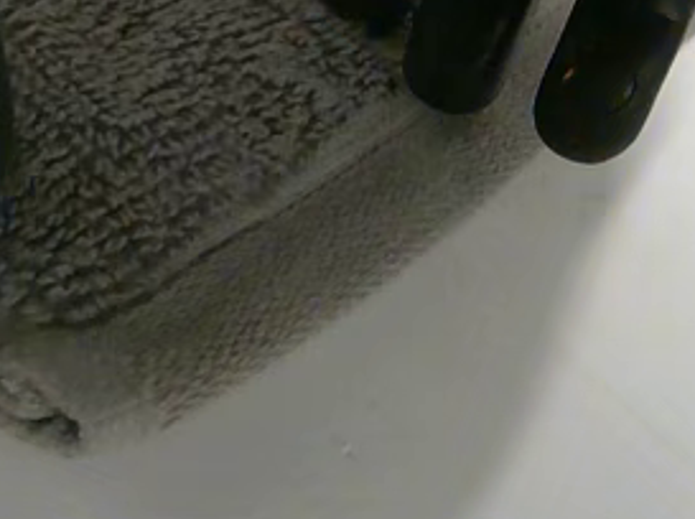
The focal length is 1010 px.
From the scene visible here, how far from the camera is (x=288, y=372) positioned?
0.114m

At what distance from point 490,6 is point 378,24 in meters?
0.024

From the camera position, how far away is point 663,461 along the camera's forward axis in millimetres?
127

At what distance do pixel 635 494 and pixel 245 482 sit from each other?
0.156 ft

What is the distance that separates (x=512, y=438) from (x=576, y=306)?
0.97 inches

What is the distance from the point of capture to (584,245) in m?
0.145

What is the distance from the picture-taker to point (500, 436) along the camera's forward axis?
120 mm

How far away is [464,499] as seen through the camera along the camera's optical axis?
0.371ft

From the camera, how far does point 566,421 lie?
125 mm

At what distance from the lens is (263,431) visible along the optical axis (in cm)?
10.9

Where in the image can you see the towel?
[154,77]

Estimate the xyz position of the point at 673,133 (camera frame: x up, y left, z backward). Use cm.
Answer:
(2.1, -5.4, -17.0)

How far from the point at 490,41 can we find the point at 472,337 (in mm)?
42

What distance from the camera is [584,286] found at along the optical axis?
0.459 ft

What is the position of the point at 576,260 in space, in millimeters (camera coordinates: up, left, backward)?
(0, -31, -142)
